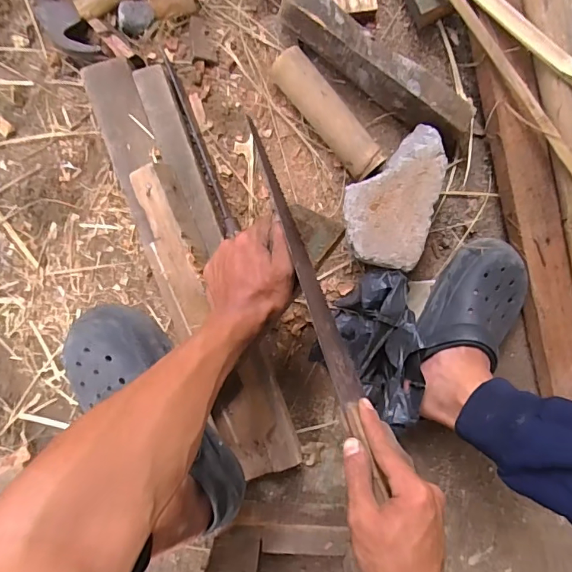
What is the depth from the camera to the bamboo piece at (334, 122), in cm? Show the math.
Edge pixels: (279, 54), (375, 170)
True span across the view ≈ 19.5 cm
Span in pixels = √((375 - 279)² + (170 - 54)²) = 151 px
Focal length ≈ 460 px
Distance = focal length × true span / span in pixels = 460 × 19.5 / 151 = 59.4 cm
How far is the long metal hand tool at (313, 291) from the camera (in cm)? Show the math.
Edge pixels: (252, 121), (386, 498)
True span across the view ≈ 37.0 cm
Span in pixels = √((386 - 252)² + (498 - 121)²) = 400 px
Distance = focal length × true span / span in pixels = 460 × 37.0 / 400 = 42.5 cm
